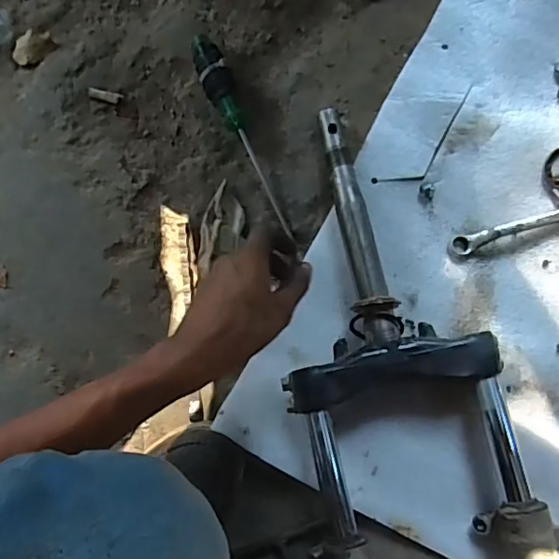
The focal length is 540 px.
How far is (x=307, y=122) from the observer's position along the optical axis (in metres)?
0.610

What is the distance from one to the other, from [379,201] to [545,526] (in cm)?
34.3

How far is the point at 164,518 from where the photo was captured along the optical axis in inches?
6.63

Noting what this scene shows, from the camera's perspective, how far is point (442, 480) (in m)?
0.539

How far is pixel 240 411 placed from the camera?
0.537 meters

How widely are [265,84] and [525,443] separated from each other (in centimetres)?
46.7

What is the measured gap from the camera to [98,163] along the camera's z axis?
61.3cm

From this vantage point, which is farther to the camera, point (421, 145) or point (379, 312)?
point (421, 145)

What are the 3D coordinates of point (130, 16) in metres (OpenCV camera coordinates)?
(-0.178, -0.312, 0.651)

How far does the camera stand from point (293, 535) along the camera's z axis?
0.524 metres

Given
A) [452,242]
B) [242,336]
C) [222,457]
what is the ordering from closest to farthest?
1. [242,336]
2. [222,457]
3. [452,242]

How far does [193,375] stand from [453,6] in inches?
18.81

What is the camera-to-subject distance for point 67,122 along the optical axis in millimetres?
622

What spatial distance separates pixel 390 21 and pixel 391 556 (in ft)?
1.852

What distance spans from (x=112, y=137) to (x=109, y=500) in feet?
1.753

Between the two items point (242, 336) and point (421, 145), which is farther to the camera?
point (421, 145)

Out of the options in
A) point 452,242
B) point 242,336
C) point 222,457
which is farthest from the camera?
point 452,242

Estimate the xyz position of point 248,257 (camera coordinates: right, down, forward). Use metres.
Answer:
(-0.026, -0.018, 0.445)

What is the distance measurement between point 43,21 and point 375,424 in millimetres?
603

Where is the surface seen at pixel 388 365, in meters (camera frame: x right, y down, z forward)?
(0.102, 0.082, 0.509)

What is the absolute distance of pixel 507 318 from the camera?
557 mm

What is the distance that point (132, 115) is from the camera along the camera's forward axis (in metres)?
0.628
